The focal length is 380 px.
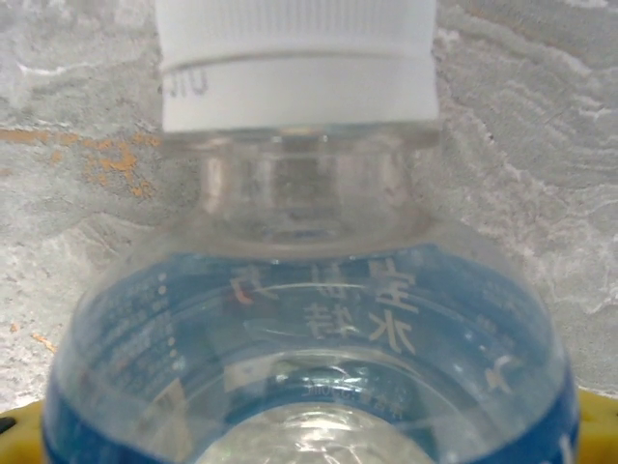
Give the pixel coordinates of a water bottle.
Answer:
(309, 388)

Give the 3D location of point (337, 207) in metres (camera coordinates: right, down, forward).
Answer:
(0.006, -0.006, 0.087)

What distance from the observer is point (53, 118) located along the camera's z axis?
0.08m

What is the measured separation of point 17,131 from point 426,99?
88mm

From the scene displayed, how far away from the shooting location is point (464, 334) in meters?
0.09

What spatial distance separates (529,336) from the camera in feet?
0.32

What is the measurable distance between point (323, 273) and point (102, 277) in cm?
5.2

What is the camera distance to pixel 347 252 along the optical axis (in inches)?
3.50

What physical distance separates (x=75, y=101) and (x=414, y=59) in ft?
0.24

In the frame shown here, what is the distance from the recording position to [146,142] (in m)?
0.08

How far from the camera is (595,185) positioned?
9.0 centimetres

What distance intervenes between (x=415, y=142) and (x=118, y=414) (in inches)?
3.24

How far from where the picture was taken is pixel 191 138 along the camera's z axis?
0.08 meters

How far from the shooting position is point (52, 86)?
0.256ft

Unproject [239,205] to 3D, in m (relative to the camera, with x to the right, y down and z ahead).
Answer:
(-0.016, -0.006, 0.087)
